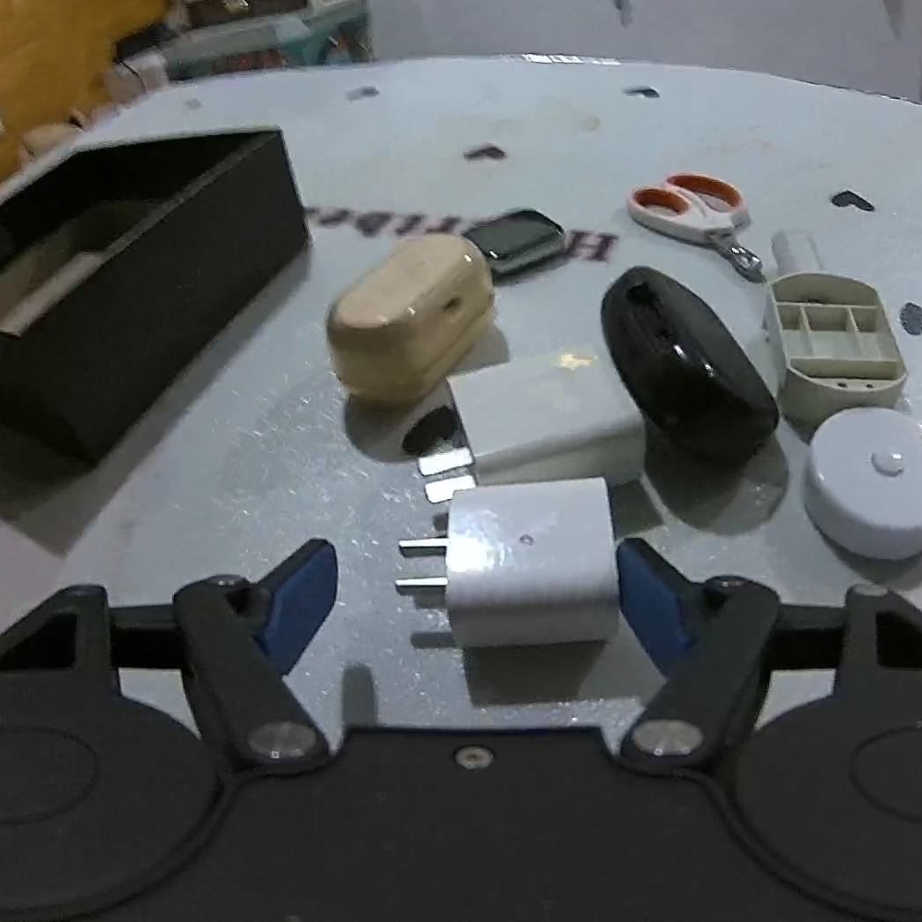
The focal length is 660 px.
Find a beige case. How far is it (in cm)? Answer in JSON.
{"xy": [404, 327], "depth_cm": 21.9}
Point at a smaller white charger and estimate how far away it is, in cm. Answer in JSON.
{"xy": [532, 562], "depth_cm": 13.1}
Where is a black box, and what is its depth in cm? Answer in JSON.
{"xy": [139, 246], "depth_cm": 23.2}
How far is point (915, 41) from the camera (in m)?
0.869
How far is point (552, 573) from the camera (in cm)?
12.9
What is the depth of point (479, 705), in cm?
15.5
